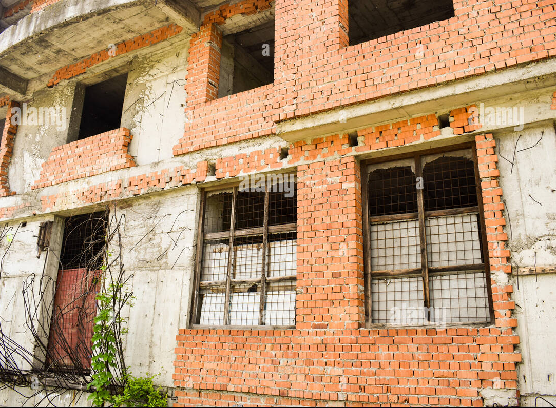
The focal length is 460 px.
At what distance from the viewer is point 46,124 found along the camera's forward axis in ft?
32.4

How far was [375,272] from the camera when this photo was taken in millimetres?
5533

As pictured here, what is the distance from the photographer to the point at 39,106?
10258 millimetres

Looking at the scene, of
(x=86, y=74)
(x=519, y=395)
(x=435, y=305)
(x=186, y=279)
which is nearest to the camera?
(x=519, y=395)

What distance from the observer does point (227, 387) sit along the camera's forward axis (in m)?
5.72

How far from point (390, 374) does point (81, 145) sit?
271 inches

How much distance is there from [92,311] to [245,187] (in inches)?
141

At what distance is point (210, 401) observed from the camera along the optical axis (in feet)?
19.2

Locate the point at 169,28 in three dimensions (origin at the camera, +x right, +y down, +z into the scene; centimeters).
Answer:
(-198, -318, 831)

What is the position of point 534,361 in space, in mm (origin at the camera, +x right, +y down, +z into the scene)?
(2380, 1469, 4312)

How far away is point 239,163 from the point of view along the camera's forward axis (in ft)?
21.9

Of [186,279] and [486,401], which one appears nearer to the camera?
[486,401]

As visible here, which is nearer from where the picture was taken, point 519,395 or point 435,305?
point 519,395

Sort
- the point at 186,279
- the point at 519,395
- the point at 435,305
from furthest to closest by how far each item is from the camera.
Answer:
the point at 186,279 → the point at 435,305 → the point at 519,395

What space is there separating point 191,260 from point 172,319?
896 mm

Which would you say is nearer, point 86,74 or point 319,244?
point 319,244

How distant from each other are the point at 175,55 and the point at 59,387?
593cm

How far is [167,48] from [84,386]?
19.4 feet

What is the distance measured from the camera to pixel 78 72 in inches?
373

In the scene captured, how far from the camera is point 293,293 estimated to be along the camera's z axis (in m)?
6.06

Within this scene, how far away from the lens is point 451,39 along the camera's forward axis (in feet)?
17.2

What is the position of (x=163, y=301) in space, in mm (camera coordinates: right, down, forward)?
(-1729, 1462, 6833)

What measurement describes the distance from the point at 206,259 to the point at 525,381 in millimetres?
4330
